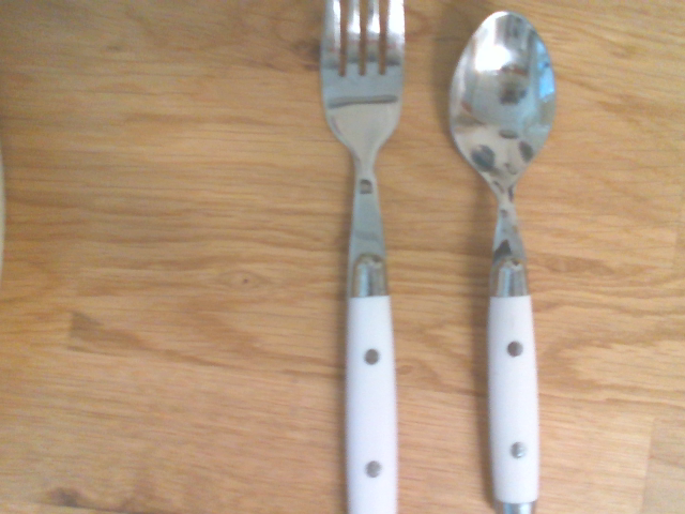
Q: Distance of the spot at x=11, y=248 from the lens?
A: approx. 0.215 m
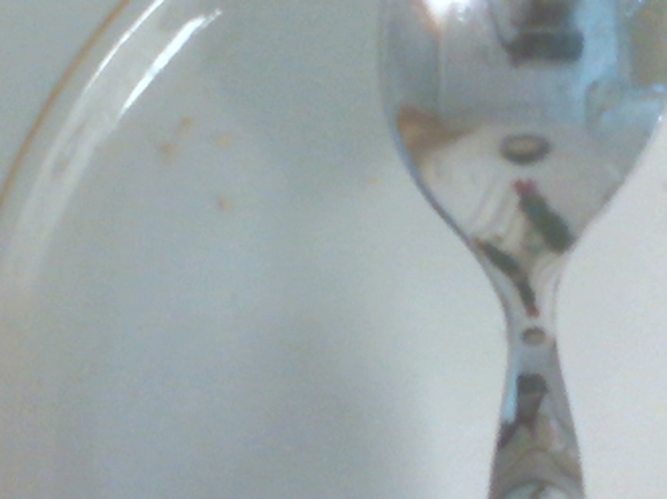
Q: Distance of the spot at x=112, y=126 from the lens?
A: approx. 0.157 m
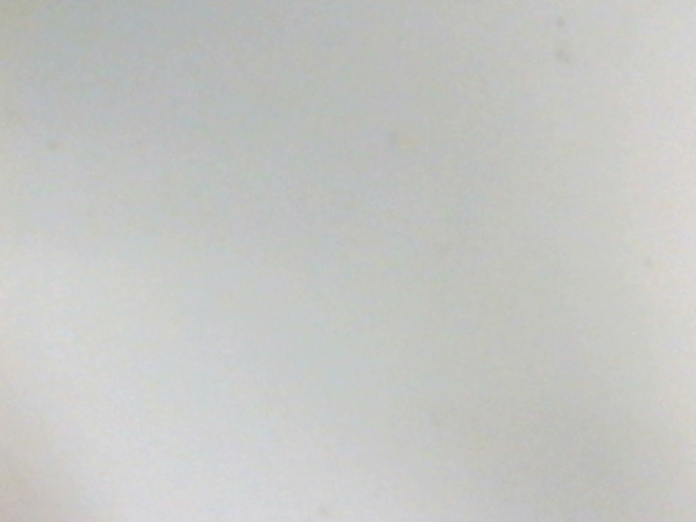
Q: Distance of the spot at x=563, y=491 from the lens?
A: approx. 0.194 m
